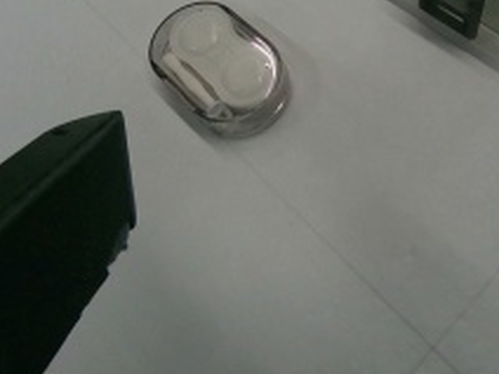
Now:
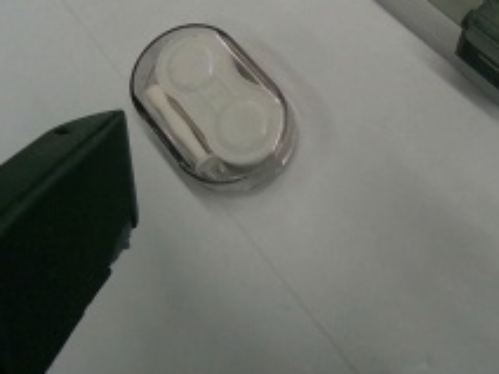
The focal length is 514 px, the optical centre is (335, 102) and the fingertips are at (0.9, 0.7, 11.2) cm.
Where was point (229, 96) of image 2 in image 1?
[231, 55]
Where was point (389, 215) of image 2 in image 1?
[372, 141]
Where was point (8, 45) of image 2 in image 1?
[42, 41]
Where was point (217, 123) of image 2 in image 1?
[223, 77]
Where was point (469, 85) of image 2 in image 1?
[433, 33]
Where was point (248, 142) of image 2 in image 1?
[248, 89]
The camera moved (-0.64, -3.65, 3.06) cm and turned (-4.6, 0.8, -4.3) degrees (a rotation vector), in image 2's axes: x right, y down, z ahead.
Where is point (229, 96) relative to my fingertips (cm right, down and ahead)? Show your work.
Same point in image 1: (231, 55)
Lens distortion: small
Corrected for the turn = (231, 55) rotated by (4.6, -0.8, 4.3) degrees = (228, 5)
Shift in y = 5 - 96 = -91 px
Pixels from centre = 5 - 102 = -97 px
Depth = (focal length × move down - pixels from centre × move ahead) / shift = (514 × (-3.65) - (-97) × 3.06) / (-91) = (-1876.1 - (-296.82)) / (-91) = -1579.28 / (-91) = 17.4 cm
Right of the camera = (x - centre x) × depth / focal length = (229 - 335) × 17.4 / 514 = -3.6 cm
Down from the camera = (y - centre y) × depth / focal length = (96 - 102) × 17.4 / 514 = -0.2 cm
From the fingertips = (right, down, depth) - fingertips = (-3.6, -0.2, 17.4) - (0.9, 0.7, 11.2) = (-4.5, -0.9, 6.2) cm
Is that point where the fingertips would close? no
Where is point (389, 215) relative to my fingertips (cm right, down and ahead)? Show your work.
Same point in image 1: (372, 141)
Lens distortion: small
Corrected for the turn = (372, 141) rotated by (4.6, -0.8, 4.3) degrees = (363, 102)
Shift in y = 102 - 215 = -113 px
Pixels from centre = 102 - 102 = 0 px
Depth = (focal length × move down - pixels from centre × move ahead) / shift = (514 × (-3.65) - 0 × 3.06) / (-113) = (-1876.1 - 0) / (-113) = -1876.1 / (-113) = 16.6 cm
Right of the camera = (x - centre x) × depth / focal length = (389 - 335) × 16.6 / 514 = 1.7 cm
Down from the camera = (y - centre y) × depth / focal length = (215 - 102) × 16.6 / 514 = 3.6 cm
From the fingertips = (right, down, depth) - fingertips = (1.7, 3.6, 16.6) - (0.9, 0.7, 11.2) = (0.8, 2.9, 5.4) cm
Is that point where the fingertips would close? no
